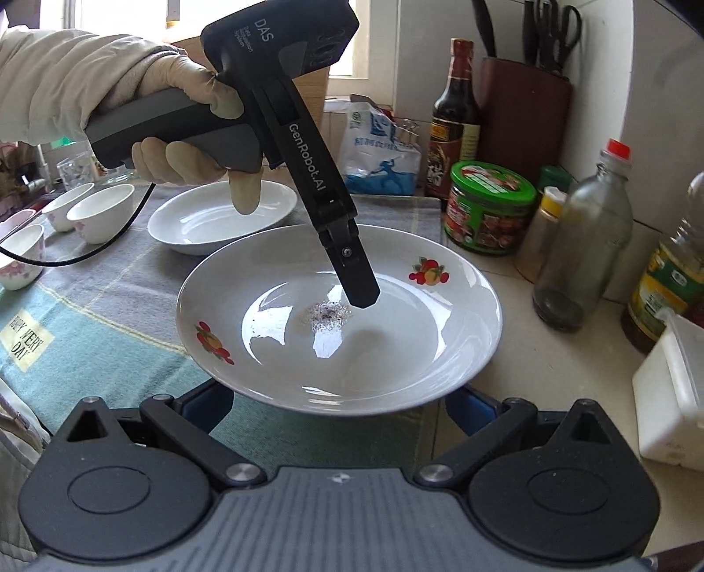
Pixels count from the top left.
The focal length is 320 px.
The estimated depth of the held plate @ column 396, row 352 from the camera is 15.6 cm.
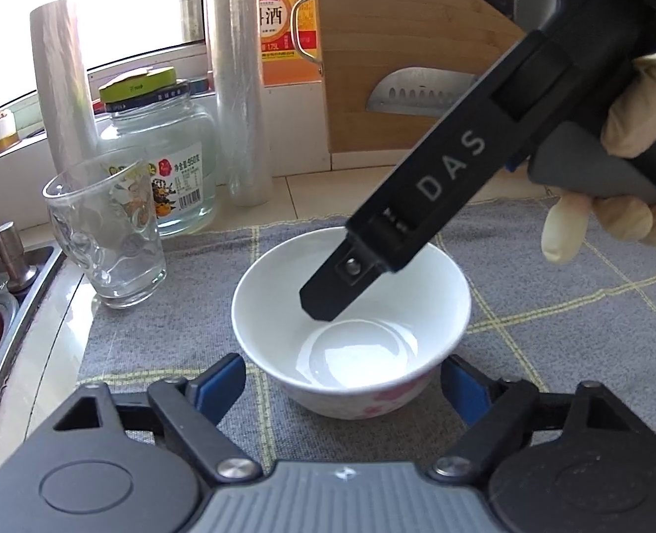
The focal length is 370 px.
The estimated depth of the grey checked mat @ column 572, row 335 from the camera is 20.2 cm.
